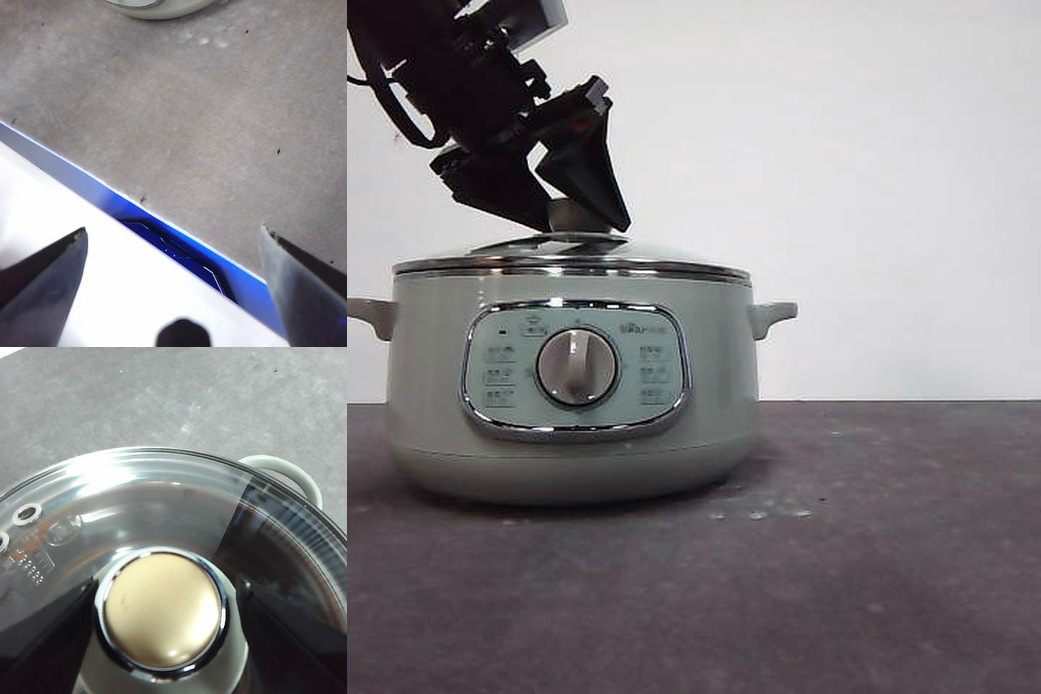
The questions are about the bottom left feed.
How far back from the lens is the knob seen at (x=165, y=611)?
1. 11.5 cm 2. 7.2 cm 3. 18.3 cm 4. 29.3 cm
1
